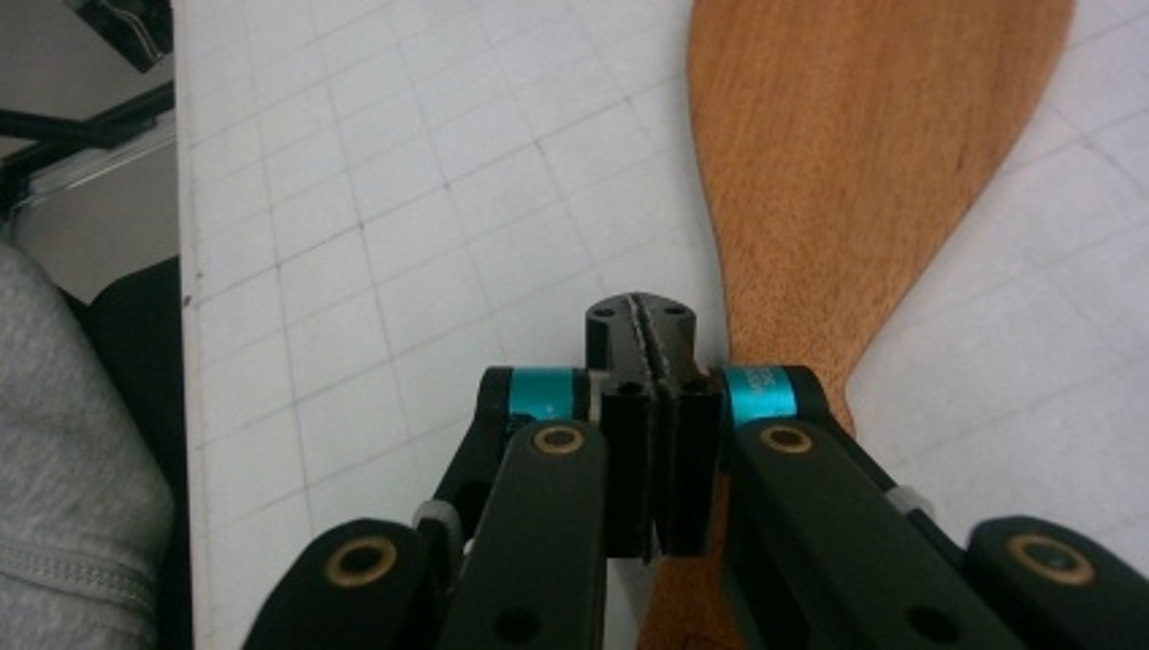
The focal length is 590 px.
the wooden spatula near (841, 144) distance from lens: 11.8 cm
